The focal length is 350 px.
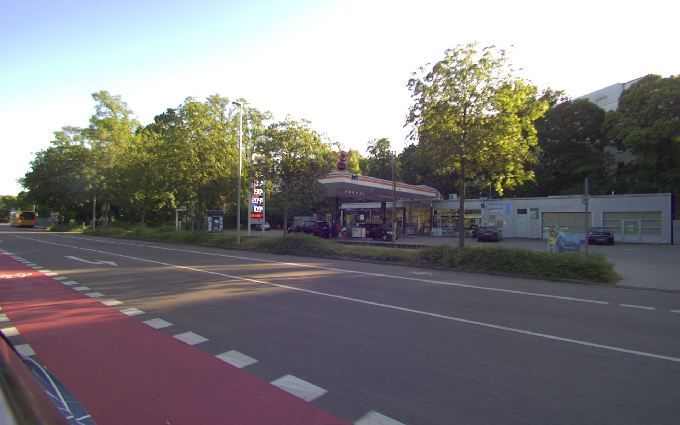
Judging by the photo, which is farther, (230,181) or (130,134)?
(130,134)

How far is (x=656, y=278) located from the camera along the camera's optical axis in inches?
397

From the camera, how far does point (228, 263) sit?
41.7 ft

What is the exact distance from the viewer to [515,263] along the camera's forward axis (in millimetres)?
11142

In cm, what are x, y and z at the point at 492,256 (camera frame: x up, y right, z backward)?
(-146, 519, -1165)

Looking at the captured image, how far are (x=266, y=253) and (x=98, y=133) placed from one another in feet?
145

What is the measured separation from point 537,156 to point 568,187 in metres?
46.4

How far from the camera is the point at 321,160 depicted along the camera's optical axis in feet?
59.8

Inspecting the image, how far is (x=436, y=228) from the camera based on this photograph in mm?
42658

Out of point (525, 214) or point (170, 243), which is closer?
point (170, 243)

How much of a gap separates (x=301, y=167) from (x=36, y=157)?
50716 mm

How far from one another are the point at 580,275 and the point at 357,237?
21.6 m

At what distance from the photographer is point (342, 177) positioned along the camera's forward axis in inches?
1078

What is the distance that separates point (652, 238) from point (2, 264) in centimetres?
4212

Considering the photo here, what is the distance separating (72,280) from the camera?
8.88 m

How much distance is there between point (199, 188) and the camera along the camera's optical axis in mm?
23430

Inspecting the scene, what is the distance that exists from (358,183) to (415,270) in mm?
17332

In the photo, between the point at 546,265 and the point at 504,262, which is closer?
the point at 546,265

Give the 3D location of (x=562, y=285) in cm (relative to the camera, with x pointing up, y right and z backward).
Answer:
(-186, 585, -910)

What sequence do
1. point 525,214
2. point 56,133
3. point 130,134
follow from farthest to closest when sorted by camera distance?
point 56,133 > point 130,134 > point 525,214

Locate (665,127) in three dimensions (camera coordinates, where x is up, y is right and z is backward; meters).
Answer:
(8.67, 35.36, -37.74)

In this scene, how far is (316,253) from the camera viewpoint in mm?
16519

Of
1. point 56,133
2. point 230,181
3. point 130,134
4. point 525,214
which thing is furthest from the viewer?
point 56,133
